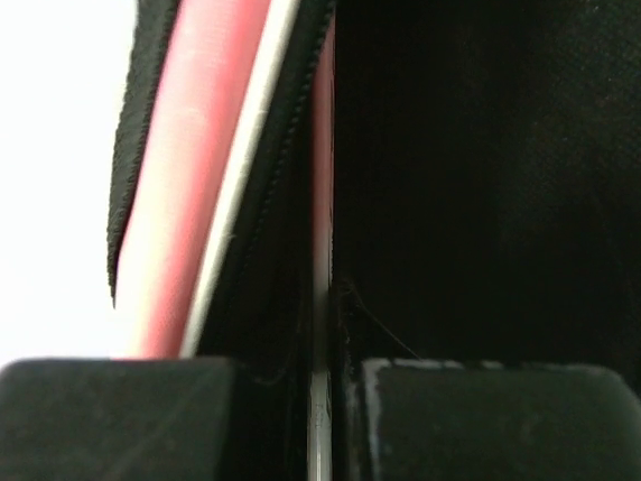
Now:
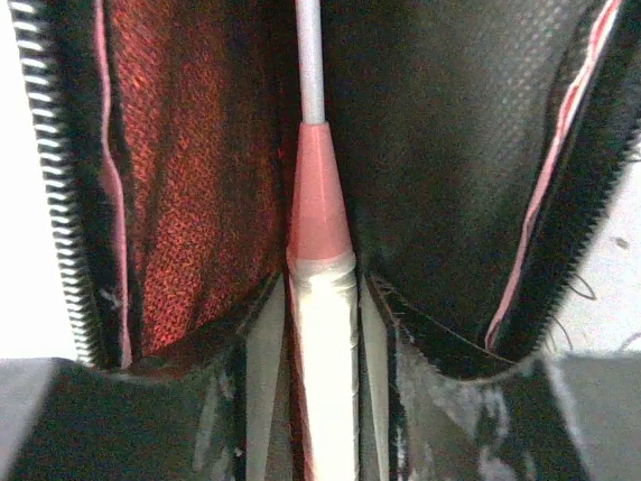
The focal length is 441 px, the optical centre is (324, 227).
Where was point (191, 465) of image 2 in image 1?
on the gripper
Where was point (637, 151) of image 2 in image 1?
out of view
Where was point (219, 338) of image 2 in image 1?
on the gripper
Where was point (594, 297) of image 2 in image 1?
out of view
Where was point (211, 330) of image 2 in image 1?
on the gripper
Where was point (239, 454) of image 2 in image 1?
on the gripper
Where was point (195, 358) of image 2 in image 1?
on the gripper
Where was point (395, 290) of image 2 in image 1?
on the gripper
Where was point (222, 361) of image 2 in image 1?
on the gripper
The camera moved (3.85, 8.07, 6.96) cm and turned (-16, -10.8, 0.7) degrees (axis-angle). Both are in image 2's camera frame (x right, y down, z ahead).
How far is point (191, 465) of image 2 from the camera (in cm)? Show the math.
Same point in image 1: it moves with the camera, so can't triangulate
Depth by eye ≈ 6.3 cm
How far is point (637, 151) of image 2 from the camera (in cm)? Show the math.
Same point in image 1: out of view, so can't triangulate
Depth by eye ≈ 6.3 cm
